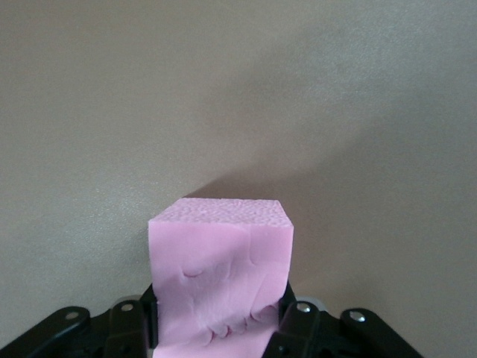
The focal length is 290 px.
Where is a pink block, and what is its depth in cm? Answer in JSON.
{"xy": [220, 251], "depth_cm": 11.9}
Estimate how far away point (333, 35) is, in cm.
16.6
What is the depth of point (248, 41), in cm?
16.7
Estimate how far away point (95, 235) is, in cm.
18.1
